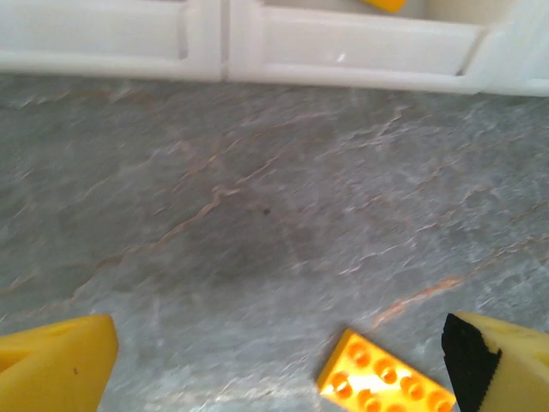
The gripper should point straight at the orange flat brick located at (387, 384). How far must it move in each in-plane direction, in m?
You point straight at the orange flat brick located at (387, 384) after moving 0.053 m to the right and 0.072 m down.
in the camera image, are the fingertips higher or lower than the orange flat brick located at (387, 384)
In the camera image, the fingertips appear higher than the orange flat brick located at (387, 384).
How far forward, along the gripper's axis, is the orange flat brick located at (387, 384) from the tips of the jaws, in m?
For the fingertips to be even with the orange flat brick located at (387, 384), the arm must advance 0.037 m.
